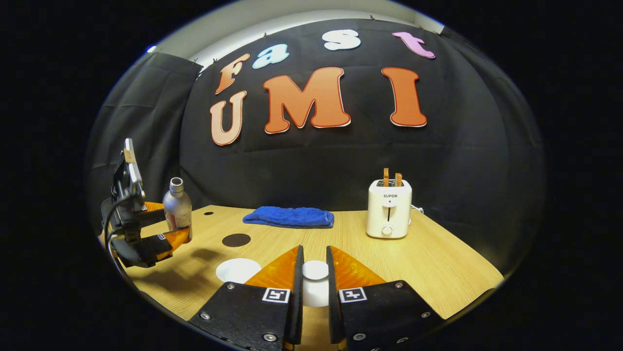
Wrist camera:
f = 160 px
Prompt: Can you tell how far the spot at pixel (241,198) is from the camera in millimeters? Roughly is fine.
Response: That's 790 millimeters.

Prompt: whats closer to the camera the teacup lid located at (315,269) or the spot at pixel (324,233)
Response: That's the teacup lid located at (315,269).

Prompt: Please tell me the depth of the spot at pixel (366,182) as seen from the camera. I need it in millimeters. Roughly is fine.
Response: Approximately 608 millimeters.

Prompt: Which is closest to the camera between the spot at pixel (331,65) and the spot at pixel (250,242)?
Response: The spot at pixel (250,242), it seems.

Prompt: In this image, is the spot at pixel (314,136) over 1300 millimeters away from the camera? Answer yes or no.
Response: No.

